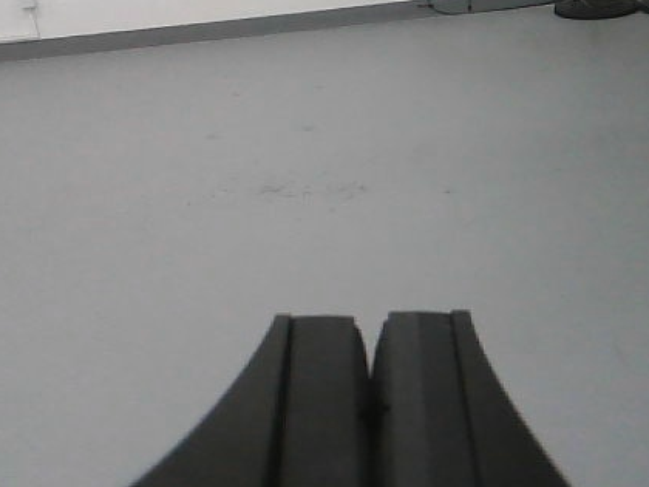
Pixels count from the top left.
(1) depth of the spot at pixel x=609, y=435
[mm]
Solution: About 1250 millimeters from the camera.
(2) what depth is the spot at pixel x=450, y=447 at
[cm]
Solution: That's 10.9 centimeters.
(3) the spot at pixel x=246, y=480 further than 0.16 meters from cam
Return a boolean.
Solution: False
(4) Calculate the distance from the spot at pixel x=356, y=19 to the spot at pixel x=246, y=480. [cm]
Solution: Best guess: 382.3 centimeters.
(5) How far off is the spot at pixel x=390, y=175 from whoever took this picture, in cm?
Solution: 217.7 centimeters from the camera.
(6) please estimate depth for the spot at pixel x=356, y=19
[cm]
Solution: That's 374.5 centimeters.
